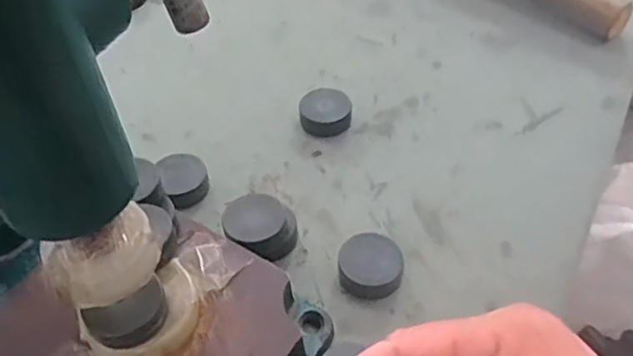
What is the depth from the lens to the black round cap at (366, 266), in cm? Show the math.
Edge pixels: (370, 232), (370, 299)
Physical span across the line of sight ≈ 3.5 cm
Span in pixels = 299 - 232 = 67 px
Focal length ≈ 630 px
Depth = focal length · physical span / span in pixels = 630 · 3.5 / 67 = 32.9 cm
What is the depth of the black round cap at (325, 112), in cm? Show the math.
Edge pixels: (298, 111), (351, 111)
Physical span across the line of sight ≈ 3.4 cm
Span in pixels = 351 - 298 = 53 px
Depth = focal length · physical span / span in pixels = 630 · 3.4 / 53 = 40.4 cm
